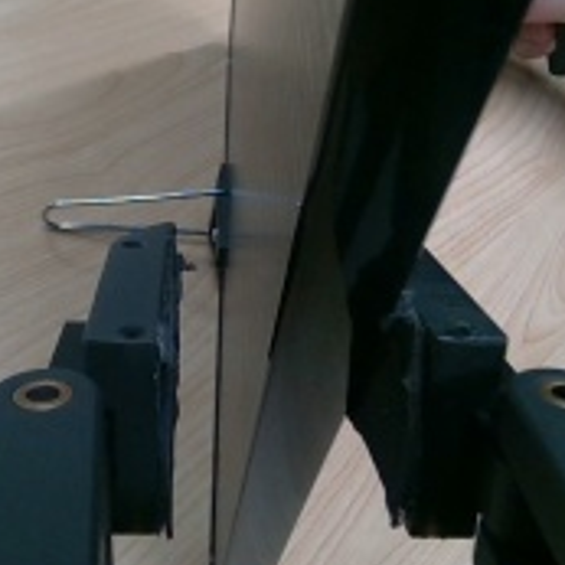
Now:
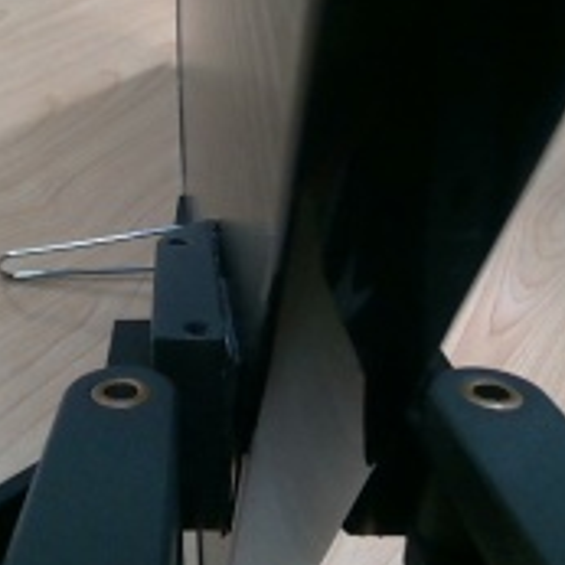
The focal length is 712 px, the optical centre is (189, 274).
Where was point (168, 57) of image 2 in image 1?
[222, 40]
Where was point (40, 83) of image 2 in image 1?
[108, 57]
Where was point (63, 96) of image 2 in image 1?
[128, 71]
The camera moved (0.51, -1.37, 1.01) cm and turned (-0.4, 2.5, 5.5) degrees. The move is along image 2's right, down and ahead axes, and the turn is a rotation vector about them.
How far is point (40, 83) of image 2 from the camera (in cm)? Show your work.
Match in image 1: (108, 57)
Lens distortion: small
With the camera's turn undone = (108, 57) rotated by (0.4, -2.5, -5.5) degrees = (55, 60)
Parallax in y = 60 - 83 = -23 px
Pixels from centre = 60 - 274 = -214 px
Depth = (focal length × move down - pixels from centre × move ahead) / parallax = (712 × (-1.37) - (-214) × 1.01) / (-23) = (-975.44 - (-216.14)) / (-23) = -759.3 / (-23) = 33.0 cm
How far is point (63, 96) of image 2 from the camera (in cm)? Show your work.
Match in image 1: (128, 71)
Lens distortion: small
With the camera's turn undone = (128, 71) rotated by (0.4, -2.5, -5.5) degrees = (77, 73)
Parallax in y = 73 - 96 = -23 px
Pixels from centre = 73 - 274 = -201 px
Depth = (focal length × move down - pixels from centre × move ahead) / parallax = (712 × (-1.37) - (-201) × 1.01) / (-23) = (-975.44 - (-203.01)) / (-23) = -772.43 / (-23) = 33.6 cm
